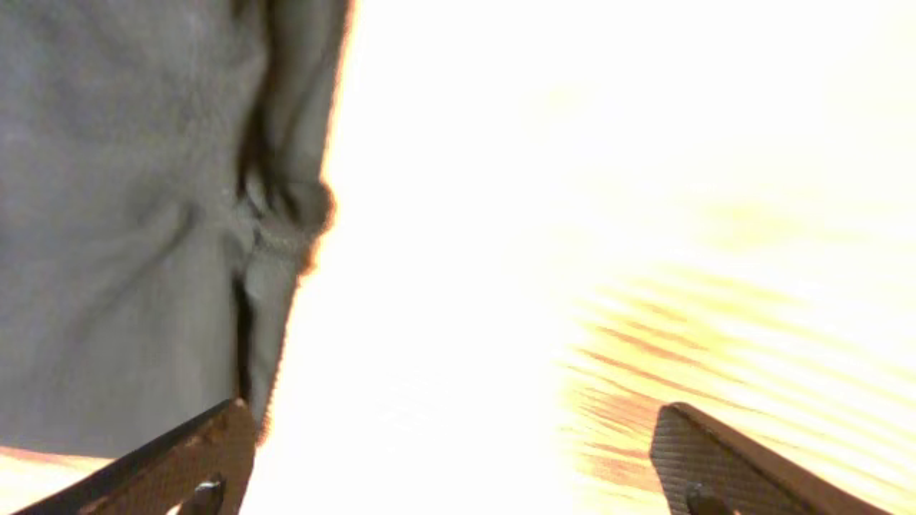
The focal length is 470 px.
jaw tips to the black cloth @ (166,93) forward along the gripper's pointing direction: 6.9cm.
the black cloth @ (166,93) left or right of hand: Left.
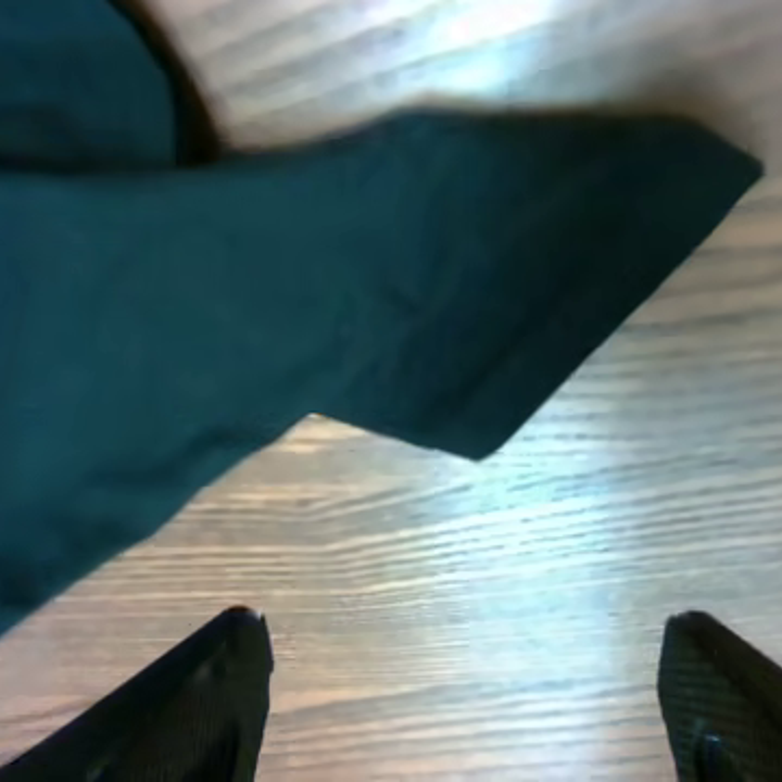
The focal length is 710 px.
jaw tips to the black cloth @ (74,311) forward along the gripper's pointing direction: 13.3cm.
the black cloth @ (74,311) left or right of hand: Left.
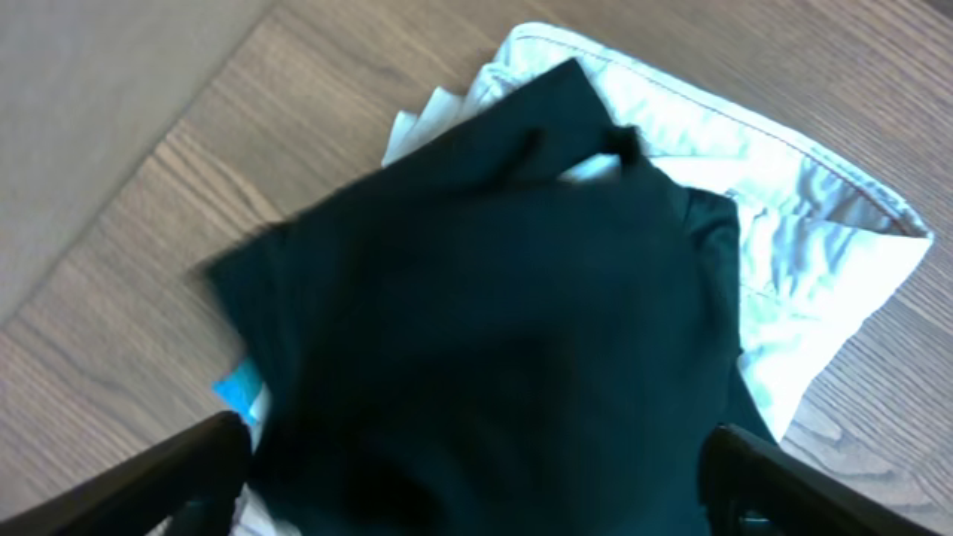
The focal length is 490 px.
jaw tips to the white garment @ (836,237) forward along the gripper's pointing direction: 11.8cm.
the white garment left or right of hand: Right.
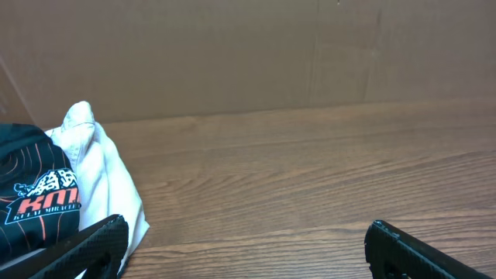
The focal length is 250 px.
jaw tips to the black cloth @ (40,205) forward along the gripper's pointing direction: 10.0cm.
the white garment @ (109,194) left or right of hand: Left.
